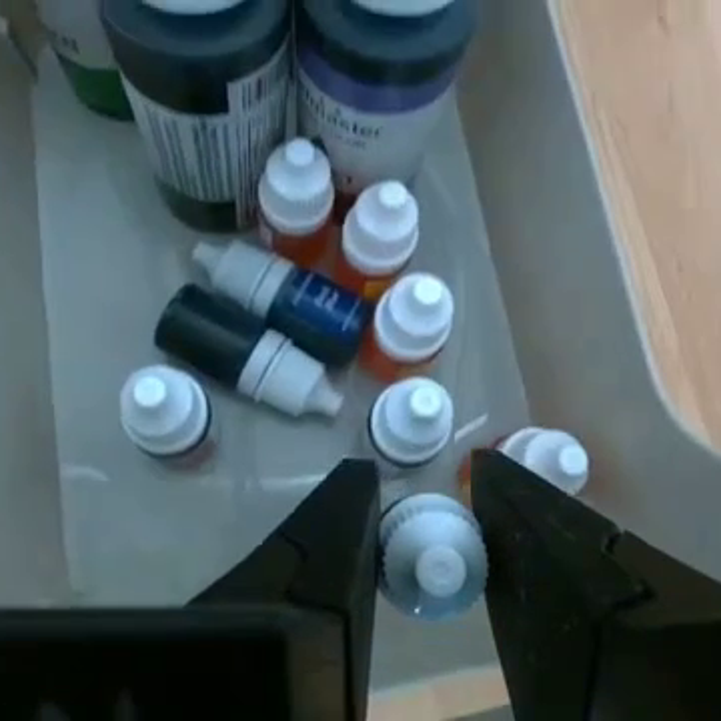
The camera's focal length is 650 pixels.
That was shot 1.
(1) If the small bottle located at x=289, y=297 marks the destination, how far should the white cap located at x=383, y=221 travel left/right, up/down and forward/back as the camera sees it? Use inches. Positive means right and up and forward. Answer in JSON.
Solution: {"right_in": -0.9, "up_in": -0.6, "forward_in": 0.6}
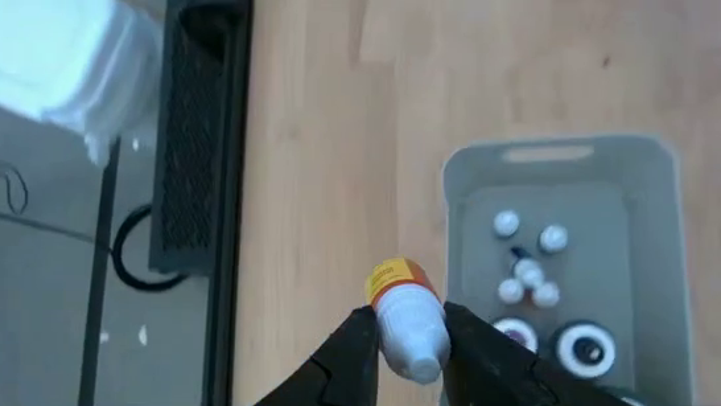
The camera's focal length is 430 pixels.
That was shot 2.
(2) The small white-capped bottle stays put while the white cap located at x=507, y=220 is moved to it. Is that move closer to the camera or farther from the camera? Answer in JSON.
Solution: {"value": "closer"}
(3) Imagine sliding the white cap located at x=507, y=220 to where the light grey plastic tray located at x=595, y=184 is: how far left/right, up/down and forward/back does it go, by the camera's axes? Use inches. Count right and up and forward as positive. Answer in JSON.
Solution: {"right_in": 2.5, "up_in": 1.1, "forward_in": -0.3}
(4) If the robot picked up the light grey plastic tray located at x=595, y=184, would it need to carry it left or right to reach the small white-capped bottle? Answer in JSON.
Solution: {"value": "left"}
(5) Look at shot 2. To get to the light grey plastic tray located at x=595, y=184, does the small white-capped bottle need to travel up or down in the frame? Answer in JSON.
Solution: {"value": "up"}
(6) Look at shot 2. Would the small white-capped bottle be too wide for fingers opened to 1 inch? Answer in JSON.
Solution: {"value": false}
